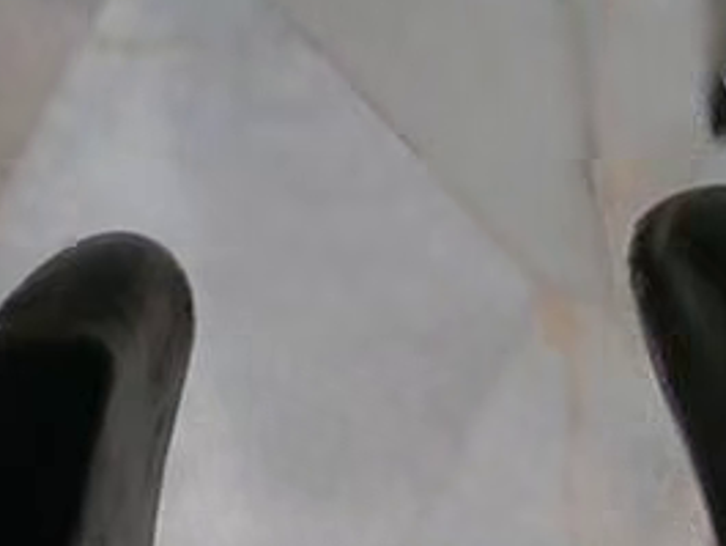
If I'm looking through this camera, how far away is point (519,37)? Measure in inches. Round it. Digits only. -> 27
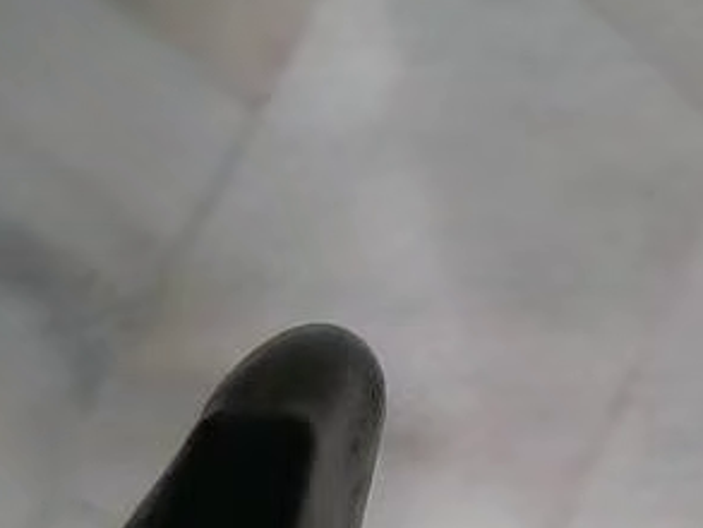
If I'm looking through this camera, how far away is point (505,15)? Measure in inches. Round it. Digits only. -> 27
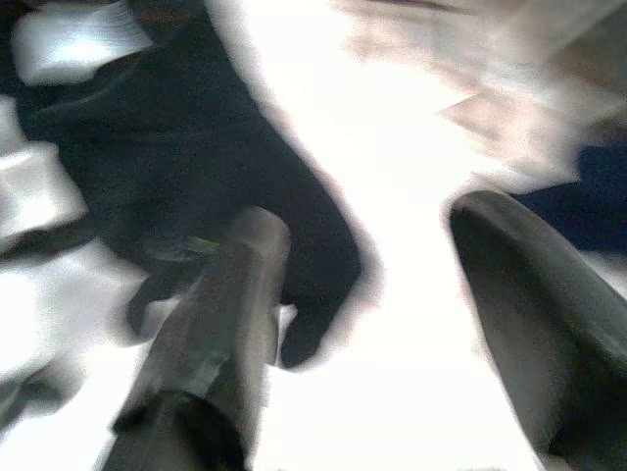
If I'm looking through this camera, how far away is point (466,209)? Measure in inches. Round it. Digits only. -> 4
